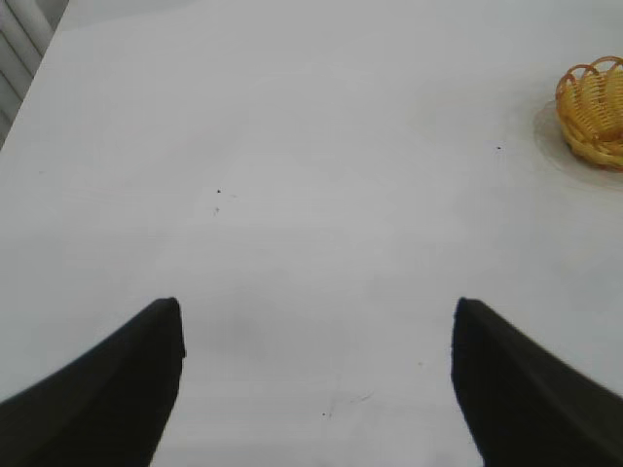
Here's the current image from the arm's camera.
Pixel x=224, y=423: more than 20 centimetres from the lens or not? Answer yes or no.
yes
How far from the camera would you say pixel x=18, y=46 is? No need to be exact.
63 centimetres
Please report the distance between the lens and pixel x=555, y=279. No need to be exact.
38 centimetres
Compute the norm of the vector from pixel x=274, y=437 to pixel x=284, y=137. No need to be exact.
26 centimetres
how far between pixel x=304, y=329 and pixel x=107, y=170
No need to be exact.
23 centimetres
